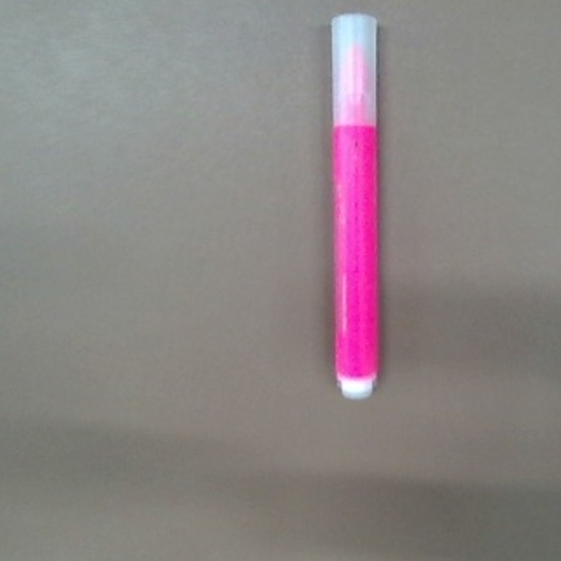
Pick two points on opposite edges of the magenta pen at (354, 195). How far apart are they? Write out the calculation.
Real size ≈ 13.6 cm
Edge pixels: (354, 14), (356, 399)
Size in pixels = √((356 − 354)² + (399 − 14)²) = 385 px
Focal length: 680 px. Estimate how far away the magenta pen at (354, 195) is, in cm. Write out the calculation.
Depth = focal length × real size / size in pixels = 680 × 13.6 / 385 = 24.0 cm
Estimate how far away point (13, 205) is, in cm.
25.5
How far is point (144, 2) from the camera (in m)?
0.235
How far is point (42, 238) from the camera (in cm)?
25.8
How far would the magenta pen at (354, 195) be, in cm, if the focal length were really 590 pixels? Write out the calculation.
Depth = focal length × real size / size in pixels = 590 × 13.6 / 385 = 20.8 cm
